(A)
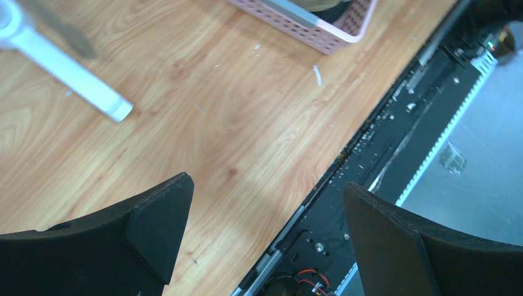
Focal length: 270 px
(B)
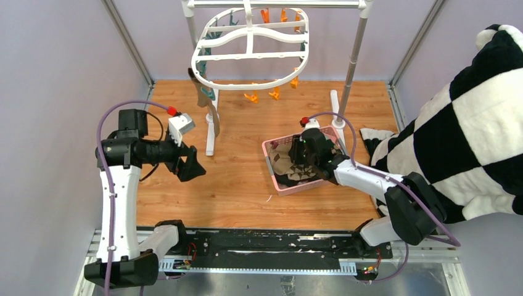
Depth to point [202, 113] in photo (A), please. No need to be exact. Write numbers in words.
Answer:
Thirty-nine centimetres.
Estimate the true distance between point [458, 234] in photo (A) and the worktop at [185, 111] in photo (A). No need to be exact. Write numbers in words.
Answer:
Thirty-six centimetres.
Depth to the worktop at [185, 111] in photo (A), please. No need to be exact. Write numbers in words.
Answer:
Thirty-nine centimetres.
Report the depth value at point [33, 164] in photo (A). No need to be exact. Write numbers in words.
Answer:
Thirty-five centimetres.
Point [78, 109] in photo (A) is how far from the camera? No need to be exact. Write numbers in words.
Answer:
Thirty-six centimetres.
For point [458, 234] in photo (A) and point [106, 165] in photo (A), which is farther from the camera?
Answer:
Point [106, 165] in photo (A).
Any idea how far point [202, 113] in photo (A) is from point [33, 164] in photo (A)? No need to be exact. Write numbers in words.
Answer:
Twenty-three centimetres.
